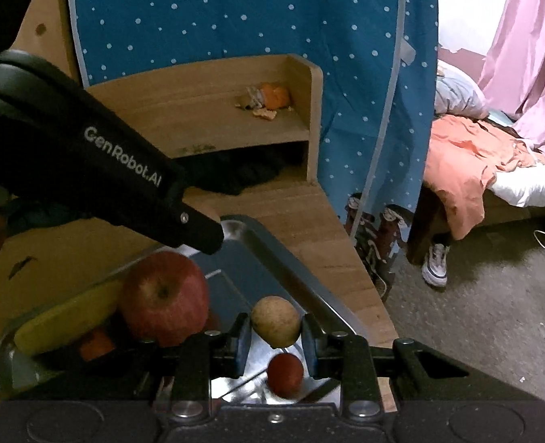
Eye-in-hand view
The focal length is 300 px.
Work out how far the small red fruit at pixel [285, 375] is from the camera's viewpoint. Around 171 millimeters.
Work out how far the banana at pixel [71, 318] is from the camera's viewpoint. Around 174 millimeters.
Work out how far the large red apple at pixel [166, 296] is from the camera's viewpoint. Around 184 millimeters.
